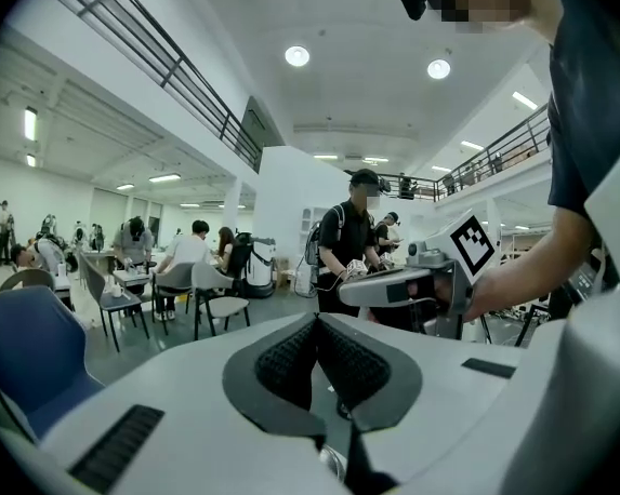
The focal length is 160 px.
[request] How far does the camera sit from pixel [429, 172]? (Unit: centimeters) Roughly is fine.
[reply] 715
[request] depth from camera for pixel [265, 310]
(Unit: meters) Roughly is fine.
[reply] 2.52
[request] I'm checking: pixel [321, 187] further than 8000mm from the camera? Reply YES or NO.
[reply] NO
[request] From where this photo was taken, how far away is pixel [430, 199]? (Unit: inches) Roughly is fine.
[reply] 209
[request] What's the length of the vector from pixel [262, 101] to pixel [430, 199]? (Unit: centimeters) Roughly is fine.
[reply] 682
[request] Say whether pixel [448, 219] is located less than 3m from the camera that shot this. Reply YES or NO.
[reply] NO
